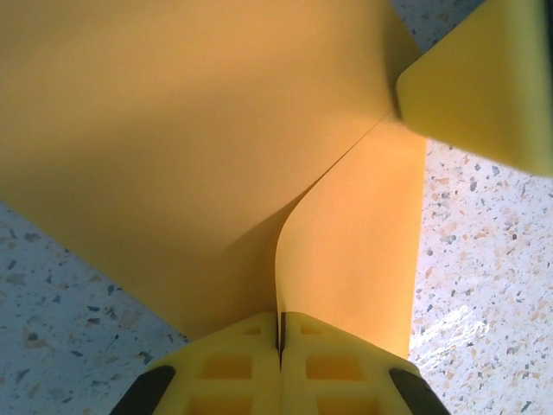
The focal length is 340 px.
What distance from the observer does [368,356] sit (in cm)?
6.6

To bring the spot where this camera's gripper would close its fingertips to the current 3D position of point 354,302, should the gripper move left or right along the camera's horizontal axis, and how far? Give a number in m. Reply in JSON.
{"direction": "right", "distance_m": 0.022}

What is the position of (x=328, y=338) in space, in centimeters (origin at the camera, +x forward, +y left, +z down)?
(7.4, -1.1, 2.9)

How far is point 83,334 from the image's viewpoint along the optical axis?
0.08 m

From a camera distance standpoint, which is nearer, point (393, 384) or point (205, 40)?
point (393, 384)

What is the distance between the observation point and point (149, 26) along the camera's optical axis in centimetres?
7.4

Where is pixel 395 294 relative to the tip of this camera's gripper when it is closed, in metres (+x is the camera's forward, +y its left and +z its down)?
(0.010, -0.035, -0.007)

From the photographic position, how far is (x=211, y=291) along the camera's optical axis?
0.286ft

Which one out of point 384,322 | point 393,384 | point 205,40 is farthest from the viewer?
point 384,322

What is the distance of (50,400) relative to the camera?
0.08m

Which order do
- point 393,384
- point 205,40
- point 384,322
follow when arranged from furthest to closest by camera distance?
point 384,322 > point 205,40 > point 393,384

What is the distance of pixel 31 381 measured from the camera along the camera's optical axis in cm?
7.8

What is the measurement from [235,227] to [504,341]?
110 millimetres

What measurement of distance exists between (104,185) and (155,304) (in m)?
0.03

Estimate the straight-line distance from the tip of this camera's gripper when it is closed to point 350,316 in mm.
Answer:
22

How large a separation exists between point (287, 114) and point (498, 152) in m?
0.05

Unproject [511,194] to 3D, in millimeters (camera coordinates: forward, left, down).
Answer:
(112, -79, -4)

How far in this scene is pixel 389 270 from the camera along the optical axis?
3.98 inches

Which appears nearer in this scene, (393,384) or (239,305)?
(393,384)

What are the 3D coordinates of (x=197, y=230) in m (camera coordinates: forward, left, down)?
(0.084, 0.020, 0.006)

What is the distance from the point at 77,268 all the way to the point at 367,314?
0.08m

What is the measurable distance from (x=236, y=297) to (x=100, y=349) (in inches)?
1.38

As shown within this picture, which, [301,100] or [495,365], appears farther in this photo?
[495,365]

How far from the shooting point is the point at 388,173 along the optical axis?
9.6 centimetres

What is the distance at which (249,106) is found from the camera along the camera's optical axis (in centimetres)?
8.3

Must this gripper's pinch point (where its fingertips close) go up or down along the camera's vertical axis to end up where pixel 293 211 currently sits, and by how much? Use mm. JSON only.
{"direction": "up", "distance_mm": 33}
